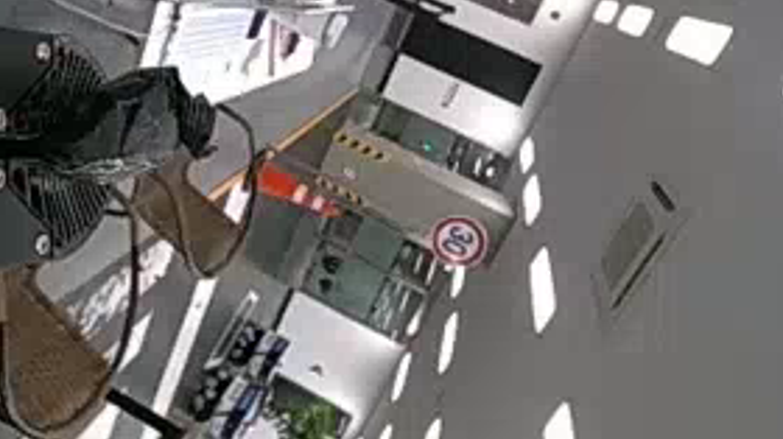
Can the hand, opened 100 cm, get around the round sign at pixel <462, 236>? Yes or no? yes
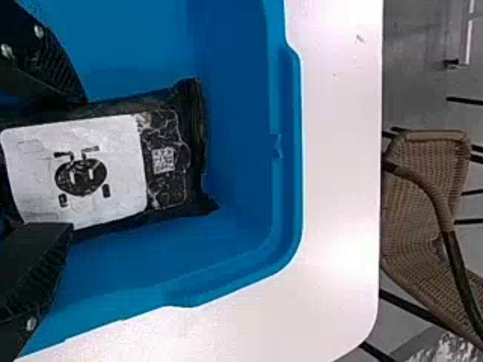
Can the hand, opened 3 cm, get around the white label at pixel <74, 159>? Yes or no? no
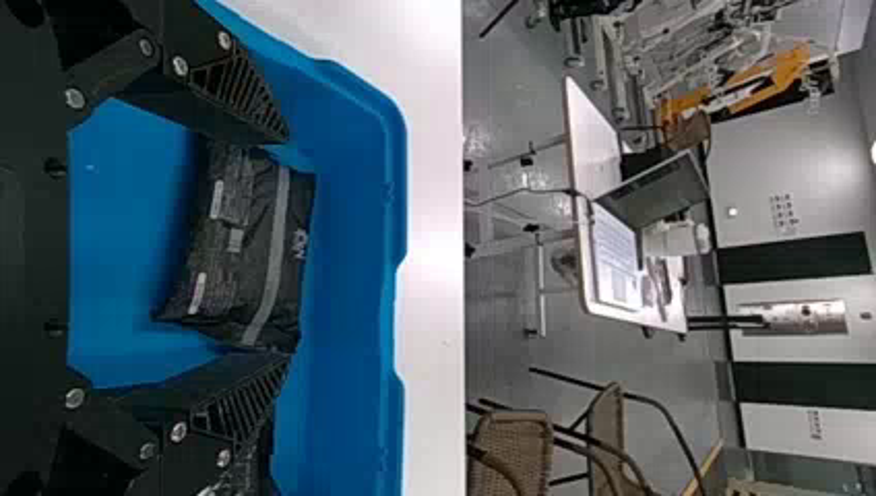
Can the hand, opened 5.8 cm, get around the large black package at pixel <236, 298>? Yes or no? no
